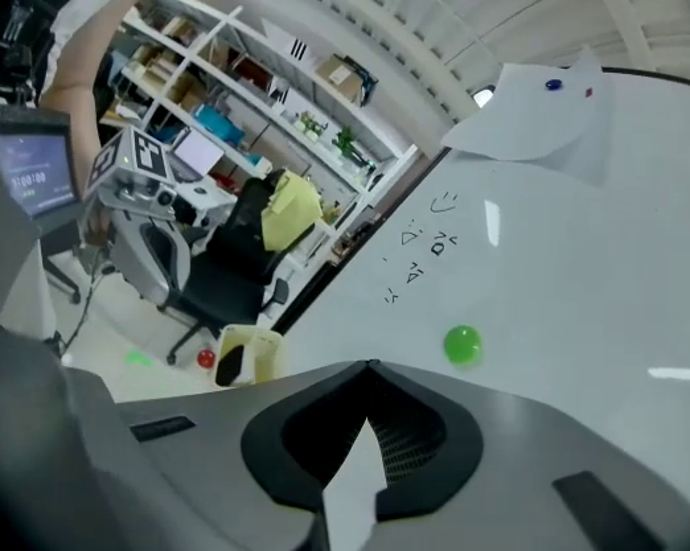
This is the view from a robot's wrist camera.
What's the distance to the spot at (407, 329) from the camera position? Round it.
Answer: 19 cm
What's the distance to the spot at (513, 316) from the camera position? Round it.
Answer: 12 cm
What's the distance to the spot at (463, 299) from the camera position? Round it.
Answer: 16 cm
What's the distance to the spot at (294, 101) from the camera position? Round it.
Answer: 147 cm
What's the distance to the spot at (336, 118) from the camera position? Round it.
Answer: 152 cm
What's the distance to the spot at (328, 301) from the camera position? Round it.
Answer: 32 cm
